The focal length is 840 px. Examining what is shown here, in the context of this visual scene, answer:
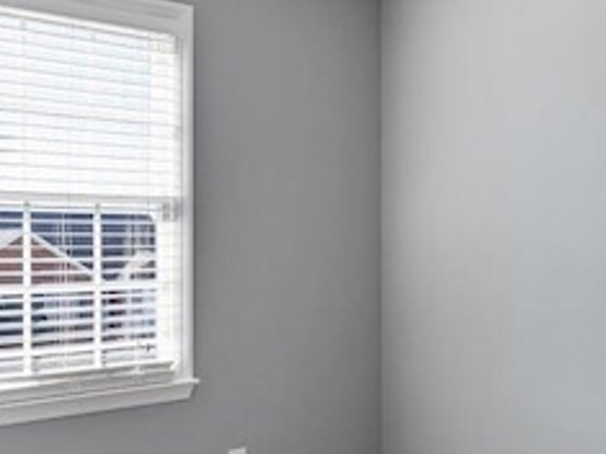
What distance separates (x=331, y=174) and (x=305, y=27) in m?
0.65

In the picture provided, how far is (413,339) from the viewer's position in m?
3.71

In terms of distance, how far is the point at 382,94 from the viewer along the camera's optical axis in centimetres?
388

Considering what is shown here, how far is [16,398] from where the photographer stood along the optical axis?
9.42 ft

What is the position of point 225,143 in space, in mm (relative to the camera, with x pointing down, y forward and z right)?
(-337, 3408, -304)

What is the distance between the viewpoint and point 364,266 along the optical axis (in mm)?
3835

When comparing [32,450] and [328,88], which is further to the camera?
[328,88]

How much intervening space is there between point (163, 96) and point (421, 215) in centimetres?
122

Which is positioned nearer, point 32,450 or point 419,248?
point 32,450

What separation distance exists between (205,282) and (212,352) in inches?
11.0

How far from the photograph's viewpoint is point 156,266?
3240 mm

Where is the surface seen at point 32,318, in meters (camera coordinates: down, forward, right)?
(0.31, 2.93, -0.92)

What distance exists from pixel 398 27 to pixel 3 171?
185 centimetres

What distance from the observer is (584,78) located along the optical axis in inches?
118

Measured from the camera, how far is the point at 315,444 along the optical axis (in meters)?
3.65

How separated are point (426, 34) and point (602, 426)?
1.80m

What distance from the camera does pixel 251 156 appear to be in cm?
348

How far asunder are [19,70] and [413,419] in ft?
7.09

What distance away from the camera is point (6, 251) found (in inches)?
113

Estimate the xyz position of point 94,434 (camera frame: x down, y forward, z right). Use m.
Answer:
(0.75, 3.06, -0.74)
